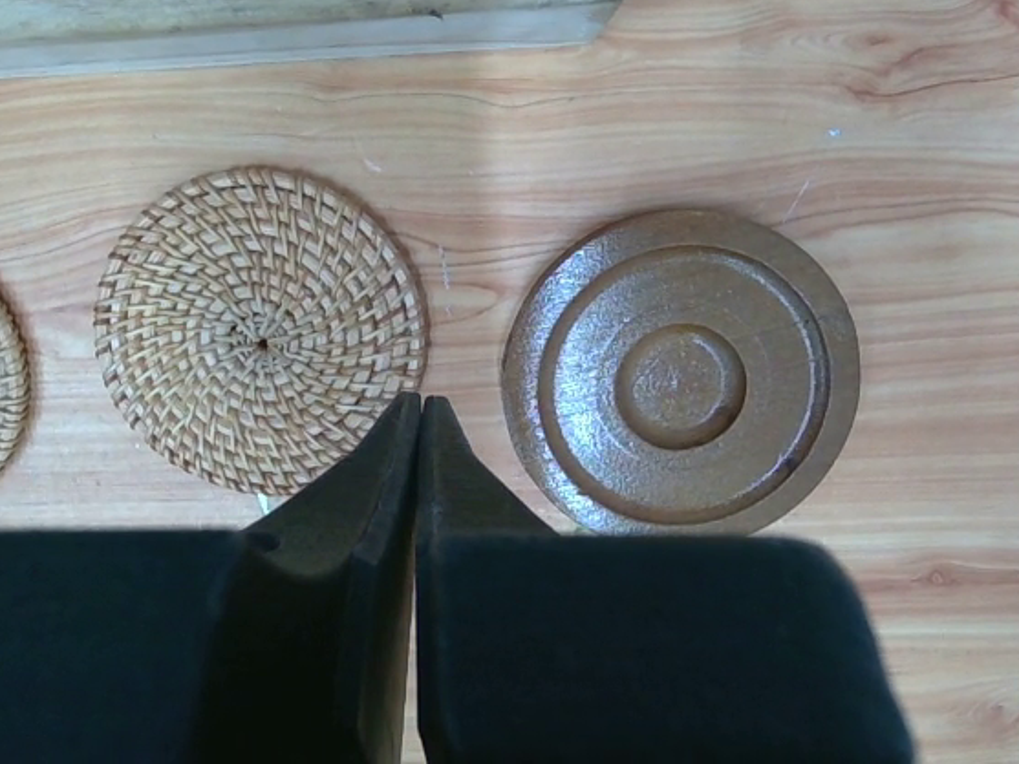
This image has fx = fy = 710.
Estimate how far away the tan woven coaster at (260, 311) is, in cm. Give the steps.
True size ≈ 10.6 cm
Edge pixels: (142, 434), (369, 213)
Size in pixels = √((369 - 142)² + (434 - 213)²) = 317 px
Depth = focal length · true size / size in pixels = 710 · 10.6 / 317 = 23.7 cm
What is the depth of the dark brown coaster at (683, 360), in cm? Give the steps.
True size ≈ 10.8 cm
Edge pixels: (503, 374), (858, 368)
Size in pixels = √((858 - 503)² + (374 - 368)²) = 355 px
Depth = focal length · true size / size in pixels = 710 · 10.8 / 355 = 21.6 cm
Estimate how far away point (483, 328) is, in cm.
22.9
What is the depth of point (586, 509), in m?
0.232
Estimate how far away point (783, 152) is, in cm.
21.5
